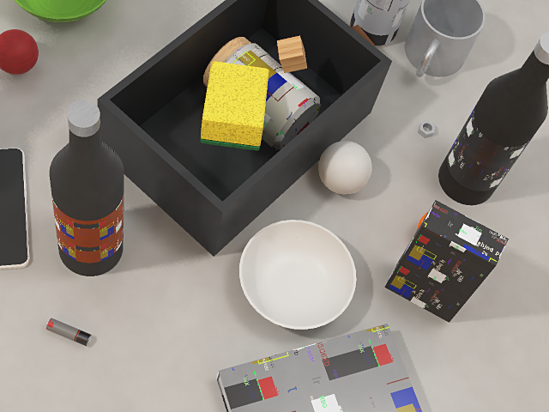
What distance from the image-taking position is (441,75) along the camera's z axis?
4.598 ft

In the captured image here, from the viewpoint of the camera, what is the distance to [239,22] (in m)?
1.322

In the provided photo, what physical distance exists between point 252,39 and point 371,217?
0.298 meters

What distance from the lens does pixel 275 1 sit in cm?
133.1

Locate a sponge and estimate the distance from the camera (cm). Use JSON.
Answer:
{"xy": [234, 106], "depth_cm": 116.9}

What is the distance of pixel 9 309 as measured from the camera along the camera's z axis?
1.174 meters

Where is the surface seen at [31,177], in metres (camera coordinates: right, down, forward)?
(-0.297, -0.035, 1.252)

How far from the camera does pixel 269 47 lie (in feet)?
4.538

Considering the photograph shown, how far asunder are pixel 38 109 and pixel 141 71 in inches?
6.91

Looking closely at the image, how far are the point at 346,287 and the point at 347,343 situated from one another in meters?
0.070

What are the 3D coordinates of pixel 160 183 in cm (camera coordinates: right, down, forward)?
(-13.3, -2.7, 120.4)

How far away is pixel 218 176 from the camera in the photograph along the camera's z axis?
1.284 metres

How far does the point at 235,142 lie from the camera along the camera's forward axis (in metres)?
1.171

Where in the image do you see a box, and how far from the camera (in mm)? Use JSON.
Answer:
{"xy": [446, 261], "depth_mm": 1129}

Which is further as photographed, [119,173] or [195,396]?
[195,396]

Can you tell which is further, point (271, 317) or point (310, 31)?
point (310, 31)

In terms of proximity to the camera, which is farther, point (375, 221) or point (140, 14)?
point (140, 14)

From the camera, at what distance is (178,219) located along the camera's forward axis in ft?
4.064

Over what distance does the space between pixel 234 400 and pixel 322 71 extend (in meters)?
0.467
